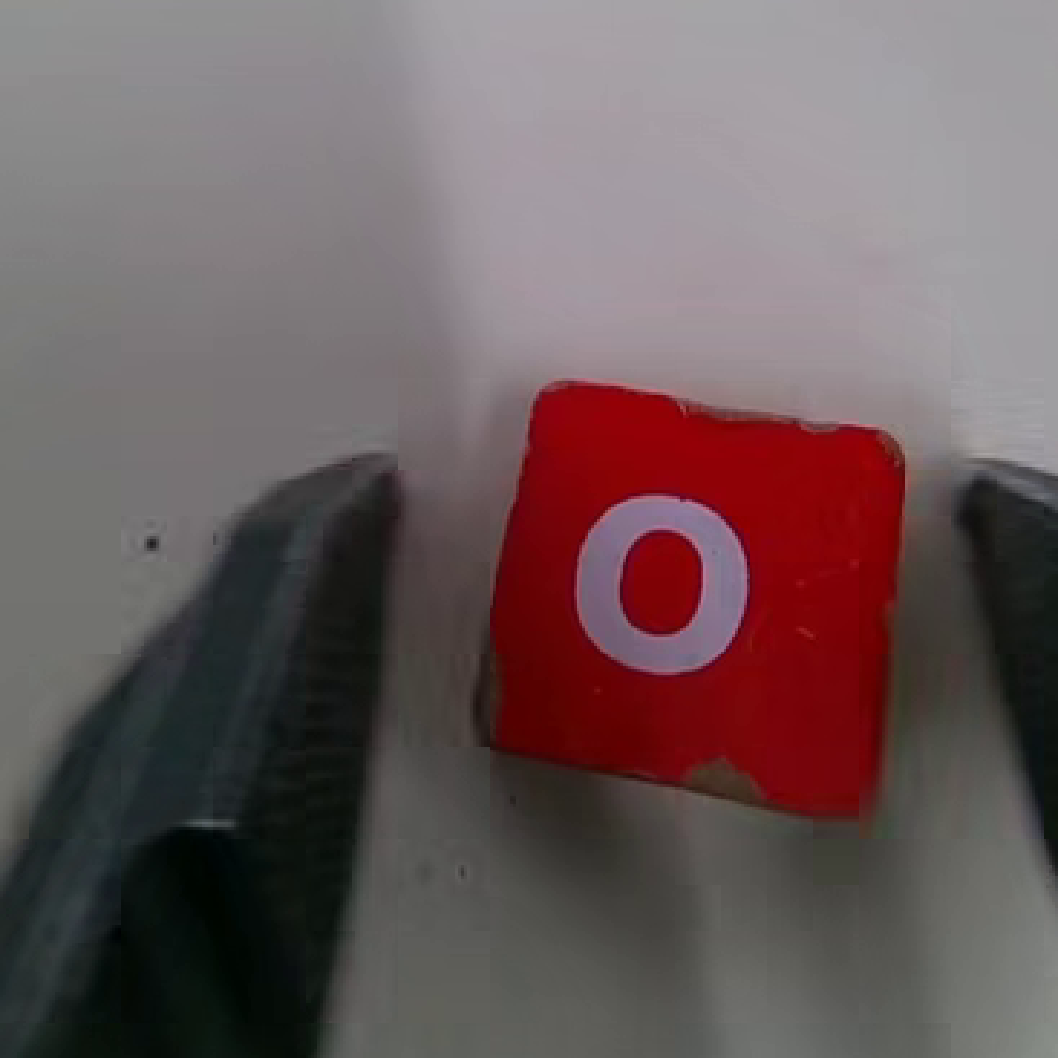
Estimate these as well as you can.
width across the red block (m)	0.031
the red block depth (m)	0.092
